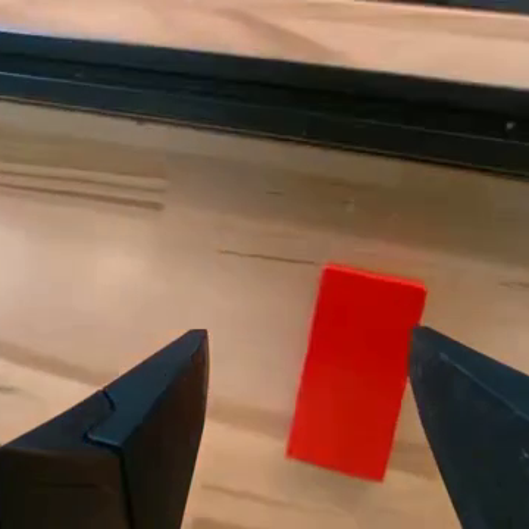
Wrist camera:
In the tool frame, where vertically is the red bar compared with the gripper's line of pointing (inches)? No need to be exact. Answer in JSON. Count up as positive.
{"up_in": -1}
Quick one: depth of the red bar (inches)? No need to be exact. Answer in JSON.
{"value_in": 6}
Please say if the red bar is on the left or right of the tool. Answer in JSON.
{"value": "right"}
